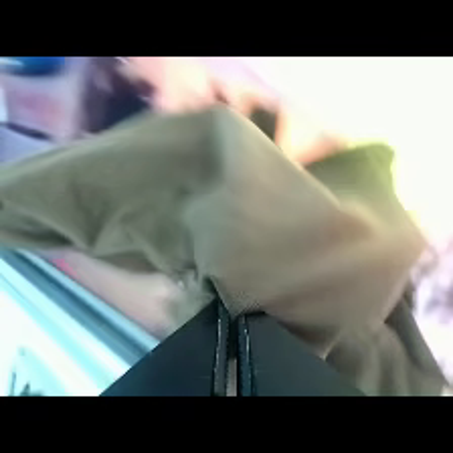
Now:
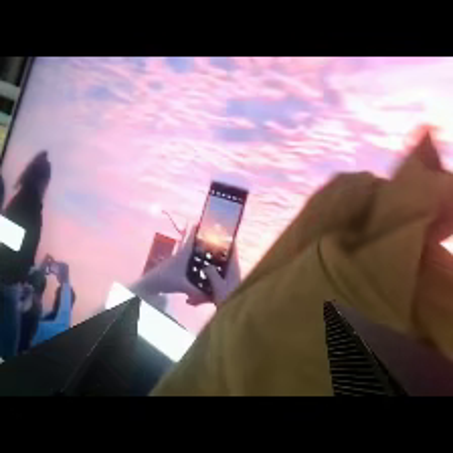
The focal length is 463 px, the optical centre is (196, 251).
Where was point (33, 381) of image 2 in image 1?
on the gripper
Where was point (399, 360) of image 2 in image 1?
on the gripper
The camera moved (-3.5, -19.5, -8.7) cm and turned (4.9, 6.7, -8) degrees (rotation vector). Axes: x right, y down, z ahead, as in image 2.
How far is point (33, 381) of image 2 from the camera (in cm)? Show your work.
Same point in image 1: it moves with the camera, so can't triangulate
Depth ~ 10.7 cm
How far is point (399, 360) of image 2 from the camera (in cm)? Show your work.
Same point in image 1: it moves with the camera, so can't triangulate
Depth ~ 12.6 cm
